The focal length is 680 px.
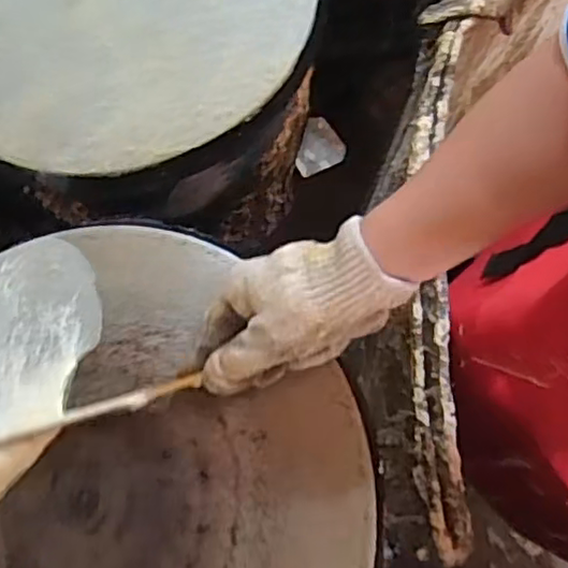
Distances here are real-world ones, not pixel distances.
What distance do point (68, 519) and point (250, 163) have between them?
0.376m

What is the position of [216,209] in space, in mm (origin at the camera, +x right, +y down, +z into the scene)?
(-78, -88, 761)

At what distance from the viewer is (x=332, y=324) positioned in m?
0.418

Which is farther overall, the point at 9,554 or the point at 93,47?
the point at 93,47

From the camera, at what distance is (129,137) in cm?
55.5

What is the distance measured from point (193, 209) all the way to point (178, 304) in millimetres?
225

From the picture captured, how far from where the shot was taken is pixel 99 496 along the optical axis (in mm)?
484

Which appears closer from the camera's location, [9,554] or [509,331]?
[9,554]

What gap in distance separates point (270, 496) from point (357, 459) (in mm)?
66

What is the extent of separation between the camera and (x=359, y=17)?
0.966 metres

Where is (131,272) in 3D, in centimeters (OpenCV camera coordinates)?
(-11.9, -1.3, 53.0)

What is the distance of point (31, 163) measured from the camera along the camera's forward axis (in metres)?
0.553

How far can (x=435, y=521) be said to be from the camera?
59.6cm

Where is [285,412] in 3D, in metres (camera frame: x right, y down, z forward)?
(0.000, 0.086, 0.511)

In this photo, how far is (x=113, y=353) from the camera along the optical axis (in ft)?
1.681

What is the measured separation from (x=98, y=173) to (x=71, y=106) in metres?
0.068

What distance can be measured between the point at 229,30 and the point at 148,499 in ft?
1.241

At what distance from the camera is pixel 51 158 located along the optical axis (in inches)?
21.73

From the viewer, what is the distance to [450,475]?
603 mm

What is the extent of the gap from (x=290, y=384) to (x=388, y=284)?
0.140 m
